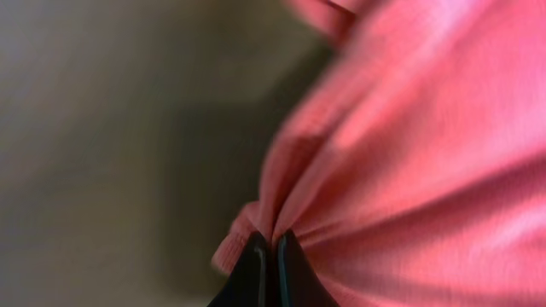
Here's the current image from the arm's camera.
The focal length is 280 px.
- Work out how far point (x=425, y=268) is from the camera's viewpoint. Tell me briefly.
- I'd estimate 11.1 centimeters.
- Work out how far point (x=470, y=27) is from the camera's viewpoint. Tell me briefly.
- I'd estimate 11.7 centimeters.
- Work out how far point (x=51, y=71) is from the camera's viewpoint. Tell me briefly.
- I'd estimate 12.2 centimeters.
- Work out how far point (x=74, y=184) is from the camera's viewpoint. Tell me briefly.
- I'd estimate 11.4 centimeters.
